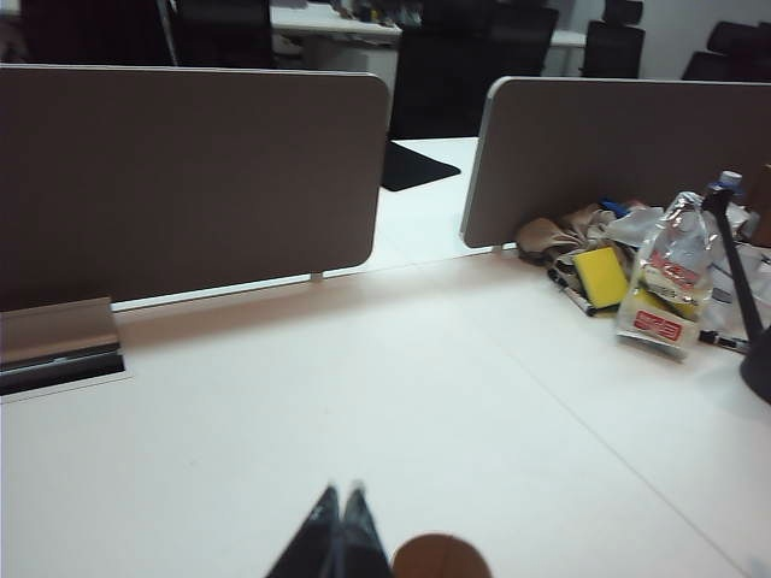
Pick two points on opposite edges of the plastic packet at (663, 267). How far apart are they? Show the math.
Real size ~ 13.0 cm
Edge pixels: (636, 258), (711, 283)
Size in pixels = sqrt((711 - 636)**2 + (283 - 258)**2) = 79 px
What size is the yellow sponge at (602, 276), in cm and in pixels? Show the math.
Real size ~ 10.3 cm
Edge pixels: (592, 250), (613, 304)
Size in pixels = sqrt((613 - 592)**2 + (304 - 250)**2) = 58 px
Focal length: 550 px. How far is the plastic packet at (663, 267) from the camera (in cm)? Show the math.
Depth = focal length * real size / size in pixels = 550 * 13.0 / 79 = 90.5 cm
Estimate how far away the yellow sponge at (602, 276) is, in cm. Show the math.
Depth = focal length * real size / size in pixels = 550 * 10.3 / 58 = 97.7 cm
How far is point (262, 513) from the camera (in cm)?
55.6
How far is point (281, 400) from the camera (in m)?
0.69
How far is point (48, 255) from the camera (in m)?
0.71
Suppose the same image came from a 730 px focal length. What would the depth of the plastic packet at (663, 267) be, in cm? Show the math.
Depth = focal length * real size / size in pixels = 730 * 13.0 / 79 = 120.1 cm
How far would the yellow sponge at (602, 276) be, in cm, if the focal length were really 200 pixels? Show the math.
Depth = focal length * real size / size in pixels = 200 * 10.3 / 58 = 35.5 cm
